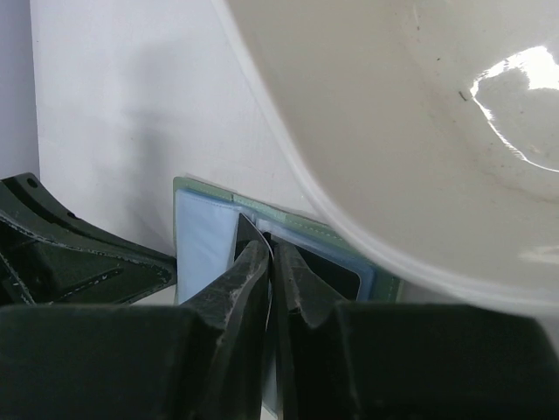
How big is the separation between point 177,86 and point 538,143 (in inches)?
7.78

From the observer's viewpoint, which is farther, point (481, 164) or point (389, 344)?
point (481, 164)

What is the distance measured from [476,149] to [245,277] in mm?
78

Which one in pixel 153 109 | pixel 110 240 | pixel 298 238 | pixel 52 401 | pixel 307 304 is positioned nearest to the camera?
pixel 52 401

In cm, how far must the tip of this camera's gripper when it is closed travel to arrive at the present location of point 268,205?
3.0

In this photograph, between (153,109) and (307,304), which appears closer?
(307,304)

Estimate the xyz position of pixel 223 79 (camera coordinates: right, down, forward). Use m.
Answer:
(-0.030, -0.070, 0.188)

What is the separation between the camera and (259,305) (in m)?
0.098

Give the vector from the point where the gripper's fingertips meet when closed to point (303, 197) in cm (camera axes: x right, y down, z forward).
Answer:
(1.4, -2.3, 0.6)

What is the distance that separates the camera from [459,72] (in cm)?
10.4

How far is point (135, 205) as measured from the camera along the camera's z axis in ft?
0.936

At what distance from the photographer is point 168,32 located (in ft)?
0.737

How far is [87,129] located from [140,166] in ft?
0.439

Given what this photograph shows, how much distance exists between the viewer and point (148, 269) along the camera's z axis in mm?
226

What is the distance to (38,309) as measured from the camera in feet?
0.109

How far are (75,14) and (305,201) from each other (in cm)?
35.8

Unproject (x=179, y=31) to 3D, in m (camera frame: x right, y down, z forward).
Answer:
(-0.062, -0.111, 0.215)

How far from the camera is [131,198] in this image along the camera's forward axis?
291mm

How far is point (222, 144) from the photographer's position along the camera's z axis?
194 mm

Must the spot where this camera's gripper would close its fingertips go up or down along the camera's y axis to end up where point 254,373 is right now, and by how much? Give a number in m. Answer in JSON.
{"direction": "down", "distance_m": 0.022}

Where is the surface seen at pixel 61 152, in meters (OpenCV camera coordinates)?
(-0.280, -0.071, 0.441)

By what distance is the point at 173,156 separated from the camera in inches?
9.20

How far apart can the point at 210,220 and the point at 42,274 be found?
0.357ft

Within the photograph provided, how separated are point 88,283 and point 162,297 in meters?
0.064

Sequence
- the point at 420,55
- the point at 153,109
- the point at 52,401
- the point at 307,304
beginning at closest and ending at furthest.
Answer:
the point at 52,401, the point at 307,304, the point at 420,55, the point at 153,109

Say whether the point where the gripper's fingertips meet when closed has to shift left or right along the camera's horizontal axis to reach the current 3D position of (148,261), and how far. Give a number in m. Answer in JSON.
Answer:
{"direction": "left", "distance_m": 0.082}
